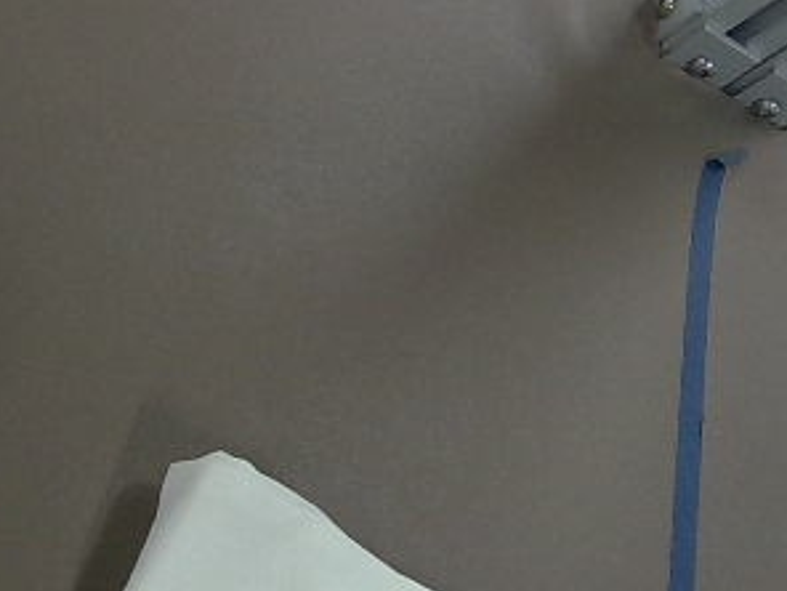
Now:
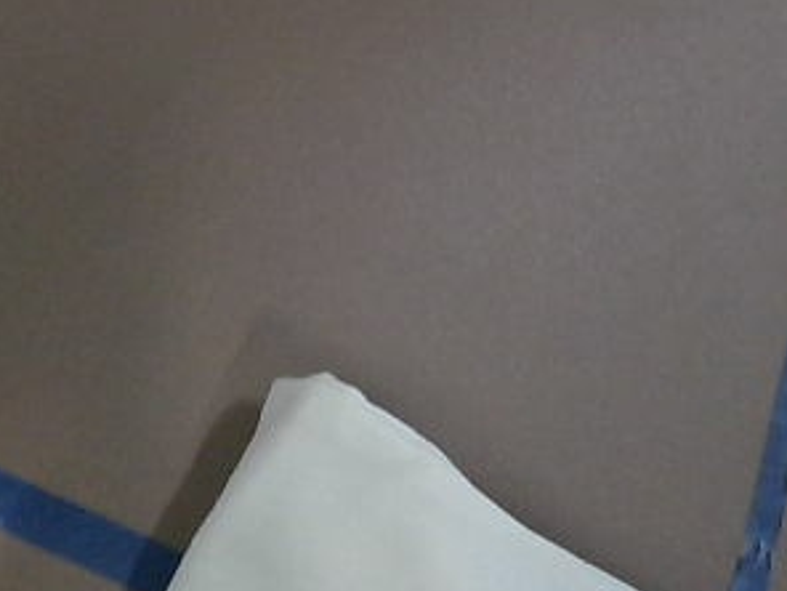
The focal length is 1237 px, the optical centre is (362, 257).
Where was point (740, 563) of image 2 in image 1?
out of view
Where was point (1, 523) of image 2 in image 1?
out of view
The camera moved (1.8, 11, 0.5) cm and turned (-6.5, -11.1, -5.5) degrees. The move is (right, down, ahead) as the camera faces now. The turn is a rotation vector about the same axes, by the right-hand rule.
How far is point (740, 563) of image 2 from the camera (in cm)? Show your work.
Same point in image 1: out of view, so can't triangulate
Depth ≈ 29.5 cm
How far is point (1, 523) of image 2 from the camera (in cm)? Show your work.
Same point in image 1: out of view, so can't triangulate
Depth ≈ 23.6 cm
